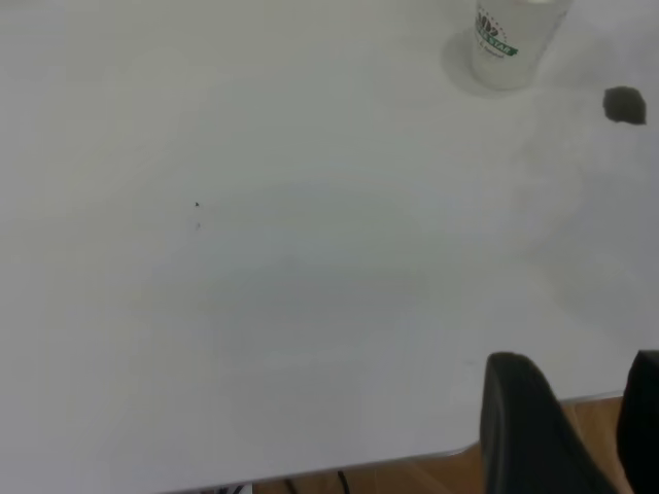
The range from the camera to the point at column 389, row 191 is 54.8 cm.
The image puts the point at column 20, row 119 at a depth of 59.3 cm.
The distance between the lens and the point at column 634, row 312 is 49.5 cm.
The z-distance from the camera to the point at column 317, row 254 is 52.4 cm.
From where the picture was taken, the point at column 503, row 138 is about 57.0 cm away.
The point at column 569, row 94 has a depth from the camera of 59.0 cm.
